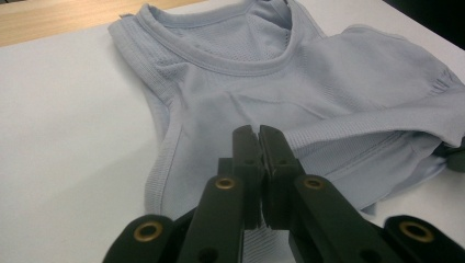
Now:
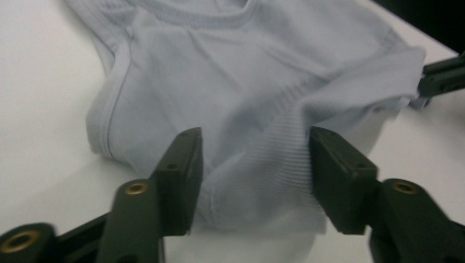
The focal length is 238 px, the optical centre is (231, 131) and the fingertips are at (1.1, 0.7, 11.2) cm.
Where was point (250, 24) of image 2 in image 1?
[290, 67]
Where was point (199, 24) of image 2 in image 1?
[240, 73]
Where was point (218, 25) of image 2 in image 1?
[258, 72]
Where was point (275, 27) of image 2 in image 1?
[315, 72]
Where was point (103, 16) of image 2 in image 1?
[158, 73]
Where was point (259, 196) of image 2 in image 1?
out of view
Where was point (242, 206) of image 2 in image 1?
out of view
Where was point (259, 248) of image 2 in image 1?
out of view
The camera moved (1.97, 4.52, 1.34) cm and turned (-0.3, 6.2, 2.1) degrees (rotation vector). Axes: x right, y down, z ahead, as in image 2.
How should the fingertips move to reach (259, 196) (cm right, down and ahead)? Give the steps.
Same point in image 1: out of view, so can't triangulate
Estimated depth ≈ 9.9 cm
Right of the camera = (x - centre x) × depth / focal length = (259 - 231) × 9.9 / 238 = 1.2 cm
Down from the camera = (y - centre y) × depth / focal length = (196 - 131) × 9.9 / 238 = 2.7 cm
From the fingertips = (right, down, depth) - fingertips = (1.2, 2.7, 9.9) - (1.1, 0.7, 11.2) = (0.1, 2.0, -1.3) cm
Between the fingers? maybe
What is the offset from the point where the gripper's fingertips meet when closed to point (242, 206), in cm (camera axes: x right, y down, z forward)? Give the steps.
Same point in image 1: out of view, so can't triangulate
Estimated depth ≈ 10.3 cm
Right of the camera = (x - centre x) × depth / focal length = (242 - 231) × 10.3 / 238 = 0.5 cm
Down from the camera = (y - centre y) × depth / focal length = (206 - 131) × 10.3 / 238 = 3.2 cm
From the fingertips = (right, down, depth) - fingertips = (0.5, 3.2, 10.3) - (1.1, 0.7, 11.2) = (-0.6, 2.5, -0.9) cm
Between the fingers? no
